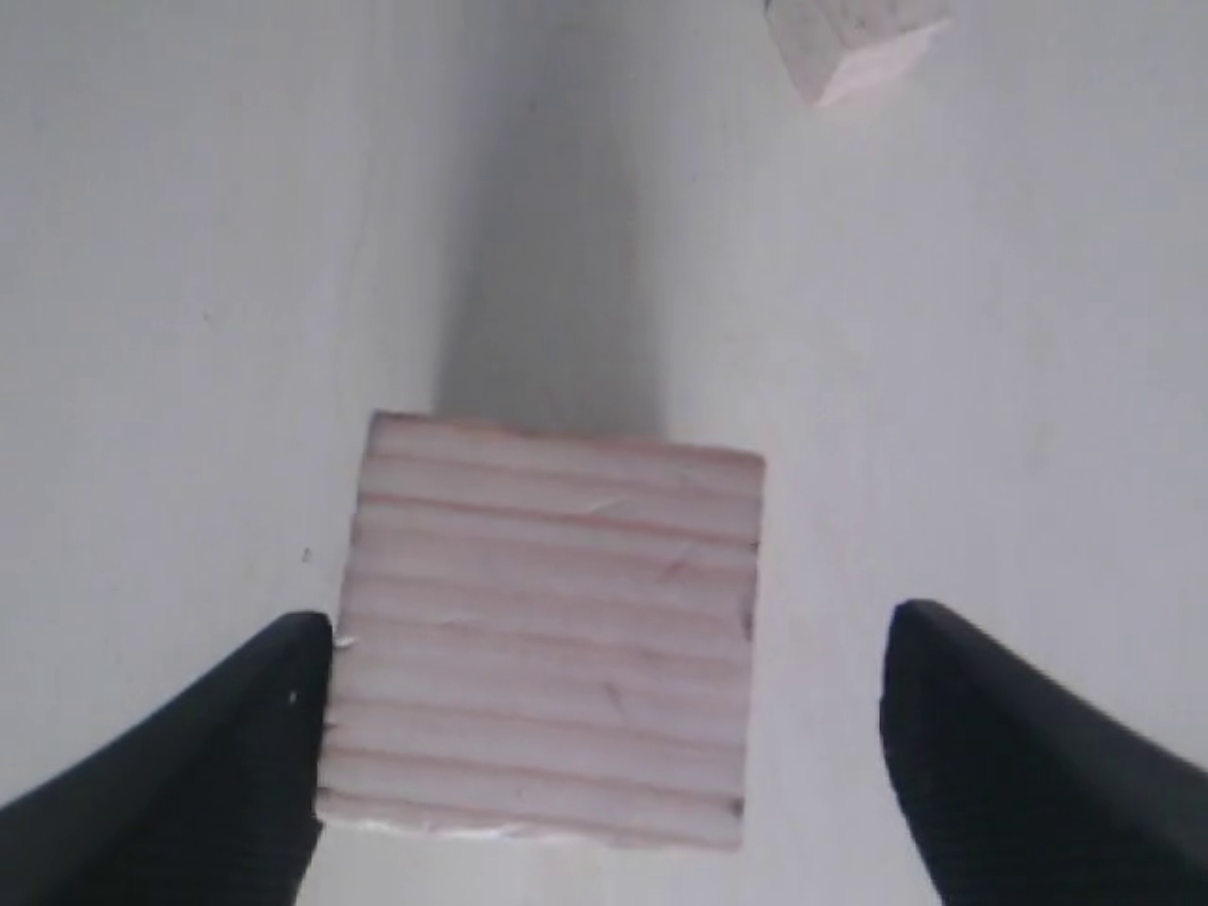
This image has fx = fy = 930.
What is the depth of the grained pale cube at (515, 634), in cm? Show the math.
Physical size ≈ 4.8 cm
Opposite edges: (340, 616), (749, 659)
Size in pixels = √((749 − 340)² + (659 − 616)²) = 411 px
Distance = focal length × physical size ÷ size in pixels = 930 × 4.8 ÷ 411 = 10.9 cm
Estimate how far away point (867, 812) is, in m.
0.296
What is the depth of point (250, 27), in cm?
32.6
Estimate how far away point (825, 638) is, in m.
0.304
